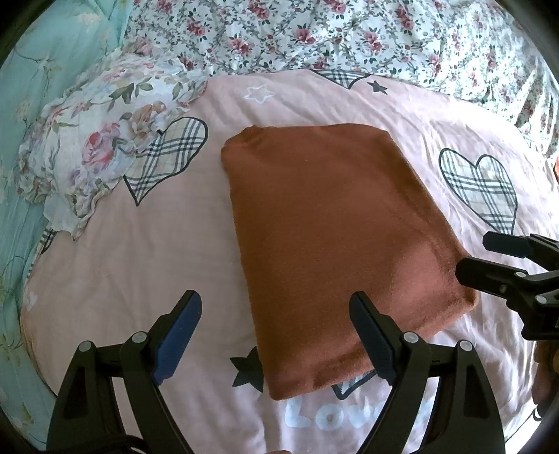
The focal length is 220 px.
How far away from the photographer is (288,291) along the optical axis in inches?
7.11

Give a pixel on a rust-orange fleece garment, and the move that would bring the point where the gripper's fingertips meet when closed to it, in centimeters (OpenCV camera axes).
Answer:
(335, 238), offset (5.6, -3.3, 6.5)

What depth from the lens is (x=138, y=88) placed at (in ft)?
0.926

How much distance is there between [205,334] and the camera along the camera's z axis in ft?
0.641

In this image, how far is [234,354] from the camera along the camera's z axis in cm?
18.4

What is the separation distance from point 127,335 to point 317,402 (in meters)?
0.225

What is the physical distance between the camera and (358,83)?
0.337 meters

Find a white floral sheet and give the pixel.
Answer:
[349,35]

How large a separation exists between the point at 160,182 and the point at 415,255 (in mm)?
351

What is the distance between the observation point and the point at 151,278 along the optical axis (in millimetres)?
228

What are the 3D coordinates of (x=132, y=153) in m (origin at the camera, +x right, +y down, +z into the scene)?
(-0.272, -0.155, 0.320)

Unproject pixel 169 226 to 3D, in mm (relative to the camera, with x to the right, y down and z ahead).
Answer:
(-140, -12, 259)

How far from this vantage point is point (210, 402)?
0.526 feet

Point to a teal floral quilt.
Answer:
(45, 70)

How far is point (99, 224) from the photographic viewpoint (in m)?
0.267

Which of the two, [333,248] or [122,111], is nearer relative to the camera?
[333,248]

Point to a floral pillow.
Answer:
(94,147)

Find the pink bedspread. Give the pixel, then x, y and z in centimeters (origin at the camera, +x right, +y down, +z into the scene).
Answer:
(140,262), at (-17.7, 3.5, 23.8)

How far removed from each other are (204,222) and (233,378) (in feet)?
0.599

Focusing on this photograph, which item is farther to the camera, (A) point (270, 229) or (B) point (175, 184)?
(B) point (175, 184)

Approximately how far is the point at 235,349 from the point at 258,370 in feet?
0.101

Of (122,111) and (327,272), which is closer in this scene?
(327,272)
